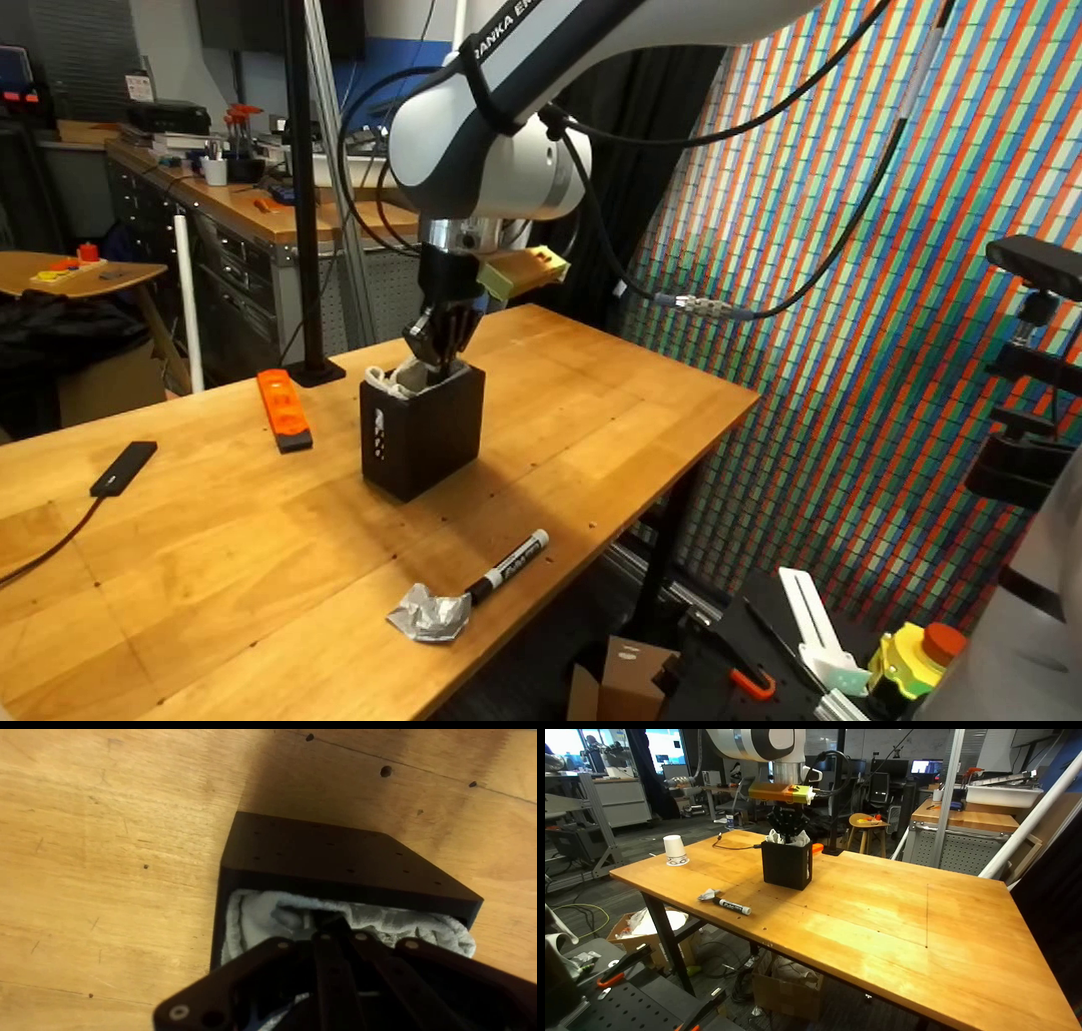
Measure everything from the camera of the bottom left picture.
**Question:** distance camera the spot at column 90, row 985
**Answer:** 33.5cm

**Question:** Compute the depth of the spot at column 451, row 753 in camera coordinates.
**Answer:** 25.4cm

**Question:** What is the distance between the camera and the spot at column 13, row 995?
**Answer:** 33.6cm

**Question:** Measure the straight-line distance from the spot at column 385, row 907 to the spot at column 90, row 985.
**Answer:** 32.6cm

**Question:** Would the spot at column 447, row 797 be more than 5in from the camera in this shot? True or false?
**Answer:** true

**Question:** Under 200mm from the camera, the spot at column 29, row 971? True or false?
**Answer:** false

